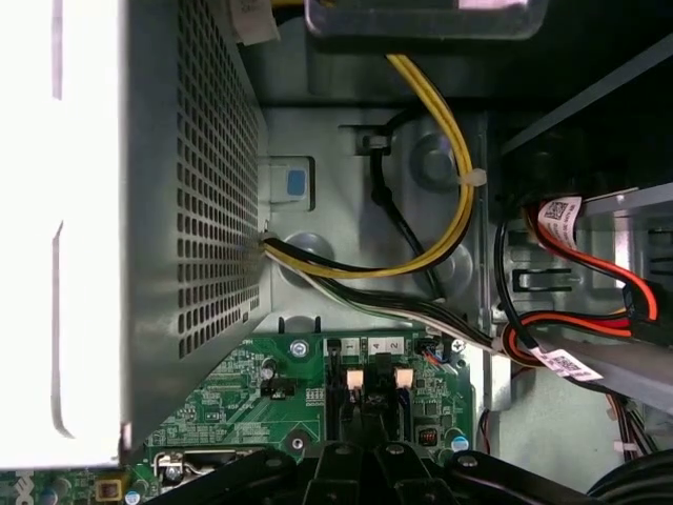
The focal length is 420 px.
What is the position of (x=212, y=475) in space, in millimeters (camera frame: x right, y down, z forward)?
(-27, 47, 90)

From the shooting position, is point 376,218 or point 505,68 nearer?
point 505,68

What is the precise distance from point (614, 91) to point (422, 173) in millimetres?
92

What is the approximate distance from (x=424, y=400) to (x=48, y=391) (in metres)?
0.169

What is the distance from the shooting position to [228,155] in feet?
0.356

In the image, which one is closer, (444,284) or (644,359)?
(644,359)

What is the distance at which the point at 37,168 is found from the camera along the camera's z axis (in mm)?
48

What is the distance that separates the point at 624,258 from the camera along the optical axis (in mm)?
202

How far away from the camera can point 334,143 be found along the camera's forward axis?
20.3cm

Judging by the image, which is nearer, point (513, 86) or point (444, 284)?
point (513, 86)

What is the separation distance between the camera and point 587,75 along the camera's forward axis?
6.36 inches

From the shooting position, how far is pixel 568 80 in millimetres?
167

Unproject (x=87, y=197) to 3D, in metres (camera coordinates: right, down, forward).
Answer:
(-0.029, -0.007, 0.048)

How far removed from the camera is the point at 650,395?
0.334ft

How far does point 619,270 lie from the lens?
0.122 m

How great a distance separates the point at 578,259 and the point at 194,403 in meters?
0.165

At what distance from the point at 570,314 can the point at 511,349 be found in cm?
3.2

